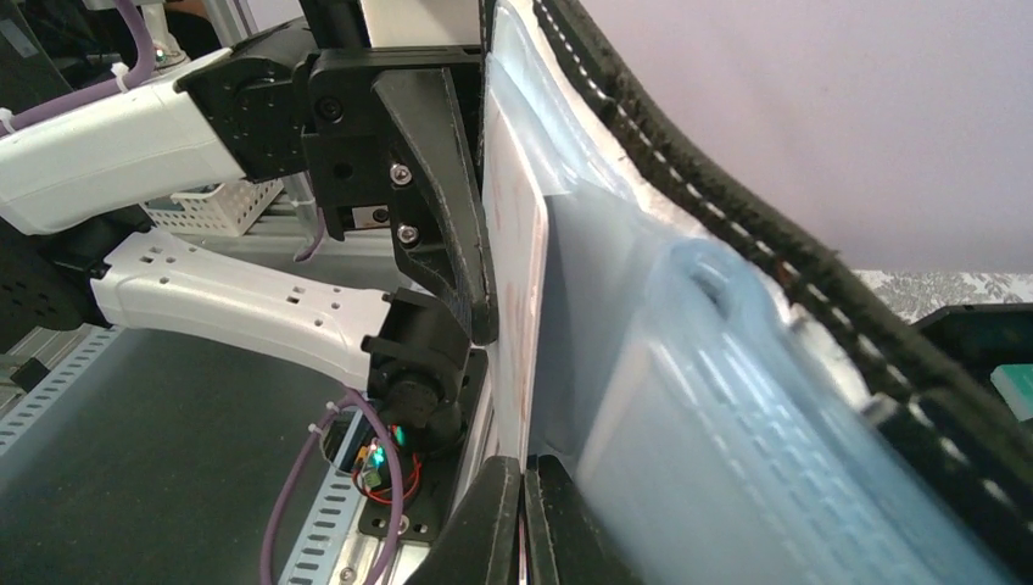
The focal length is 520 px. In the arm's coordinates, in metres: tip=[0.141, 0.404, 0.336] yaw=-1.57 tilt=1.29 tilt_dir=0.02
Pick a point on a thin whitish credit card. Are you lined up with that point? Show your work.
Thin whitish credit card: pixel (514, 200)
Going straight down, the gripper lands at: (529, 483)
Error right in the picture ≈ 0.000 m
Error up in the picture ≈ 0.028 m
Picture right, in the arm's axes = (cos(yaw), sin(yaw)) = (cos(-1.57), sin(-1.57)) = (0.001, -1.000)
Picture up, in the arm's axes = (-sin(yaw), cos(yaw)) = (1.000, 0.001)
Move = error right × picture right + error up × picture up = 0.000 × (0.001, -1.000) + 0.028 × (1.000, 0.001) = (0.028, 0.000) m
Target = tip + move = (0.141, 0.404) + (0.028, 0.000) = (0.169, 0.404) m
Distance to move = √(0.028² + 0.000²) = 0.028 m
Lined up (within 0.02 m)? 0.028 ≥ 0.02, so no
